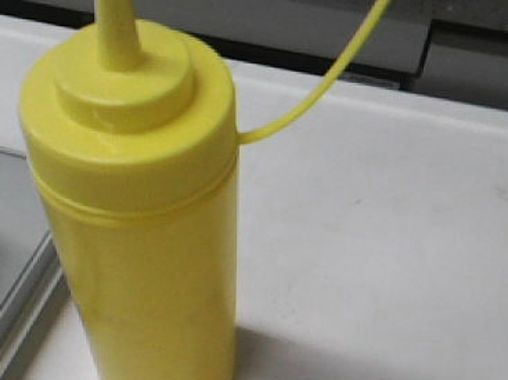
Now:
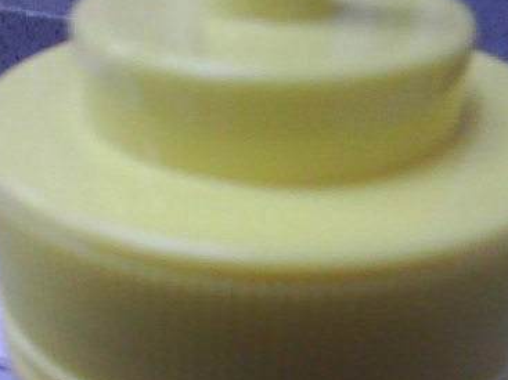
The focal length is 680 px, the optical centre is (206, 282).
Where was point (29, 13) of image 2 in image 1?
out of view
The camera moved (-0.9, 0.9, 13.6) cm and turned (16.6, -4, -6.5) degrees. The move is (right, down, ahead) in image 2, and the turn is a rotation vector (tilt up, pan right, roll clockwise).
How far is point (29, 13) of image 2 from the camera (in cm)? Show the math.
Match in image 1: out of view, so can't triangulate
Depth by eye ≈ 32.9 cm
